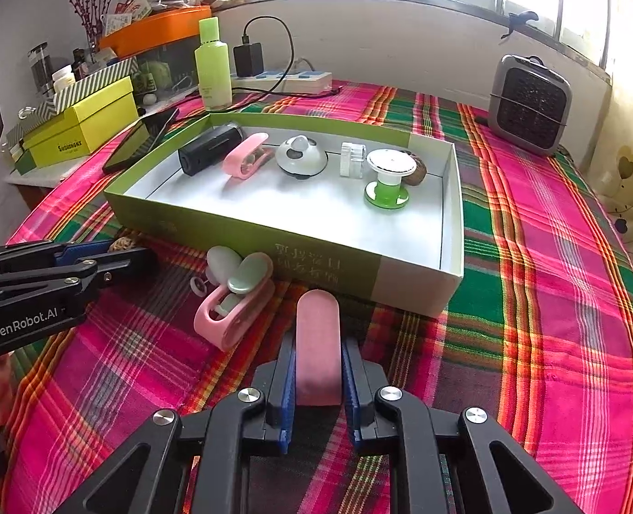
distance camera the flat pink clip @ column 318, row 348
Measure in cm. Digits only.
10.3
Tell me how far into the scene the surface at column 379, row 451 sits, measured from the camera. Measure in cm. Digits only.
6.3
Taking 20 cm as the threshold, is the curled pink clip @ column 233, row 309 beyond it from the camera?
No.
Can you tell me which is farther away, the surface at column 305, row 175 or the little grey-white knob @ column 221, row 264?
surface at column 305, row 175
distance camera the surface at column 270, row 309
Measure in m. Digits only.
0.141
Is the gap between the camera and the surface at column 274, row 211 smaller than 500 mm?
Yes.
